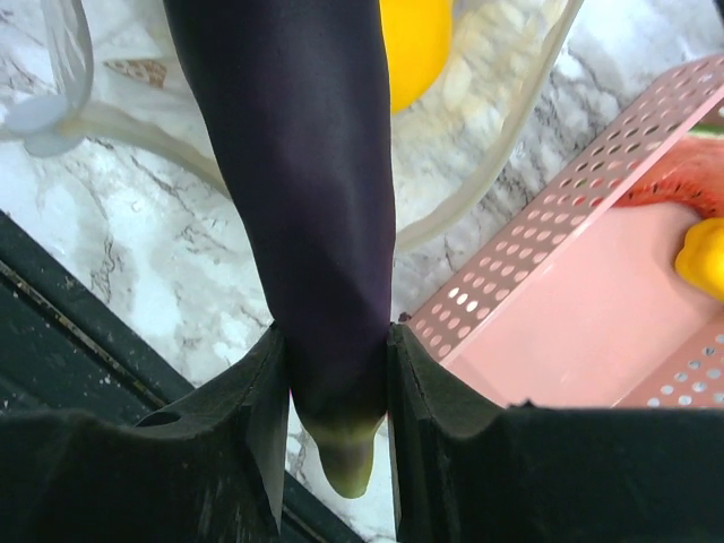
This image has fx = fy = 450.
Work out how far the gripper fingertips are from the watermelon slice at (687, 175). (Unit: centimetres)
That's about 28.9 cm.
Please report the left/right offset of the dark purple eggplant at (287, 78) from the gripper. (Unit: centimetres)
Just about 1.0 cm to the left.
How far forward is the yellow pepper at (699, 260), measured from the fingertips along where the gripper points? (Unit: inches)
5.0 in.
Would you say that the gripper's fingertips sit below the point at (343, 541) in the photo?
No.
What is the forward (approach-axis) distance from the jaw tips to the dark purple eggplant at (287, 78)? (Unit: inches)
0.3 in more.
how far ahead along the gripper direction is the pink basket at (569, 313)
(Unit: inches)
Approx. 4.5 in.
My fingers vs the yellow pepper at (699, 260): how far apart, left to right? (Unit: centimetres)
Maybe 24.4 cm to the right.
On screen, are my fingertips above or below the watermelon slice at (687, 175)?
The fingertips appear below the watermelon slice at (687, 175) in the picture.
